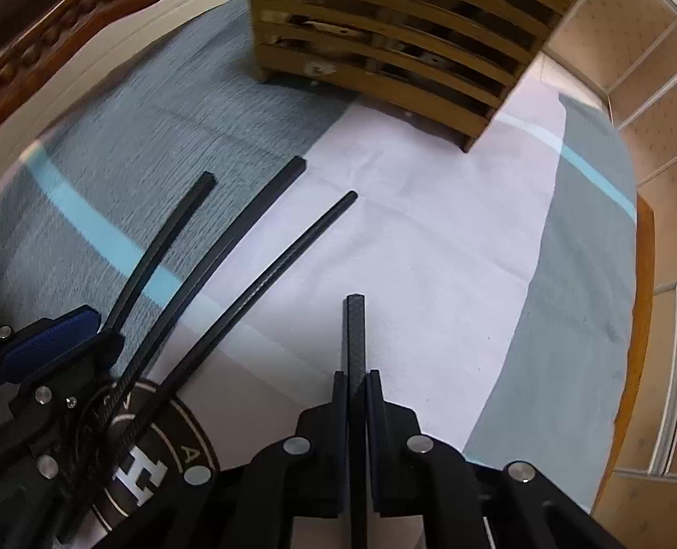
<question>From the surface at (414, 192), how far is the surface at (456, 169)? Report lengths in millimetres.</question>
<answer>37 mm.</answer>
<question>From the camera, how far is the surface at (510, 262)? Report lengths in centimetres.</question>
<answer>16.7 cm.</answer>
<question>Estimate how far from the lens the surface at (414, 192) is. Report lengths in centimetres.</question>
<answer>17.6 cm.</answer>
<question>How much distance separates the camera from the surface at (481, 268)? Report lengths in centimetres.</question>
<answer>16.4 cm.</answer>
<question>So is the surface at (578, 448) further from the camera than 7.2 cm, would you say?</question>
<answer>Yep.</answer>
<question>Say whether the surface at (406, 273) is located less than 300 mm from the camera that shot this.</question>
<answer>Yep.</answer>
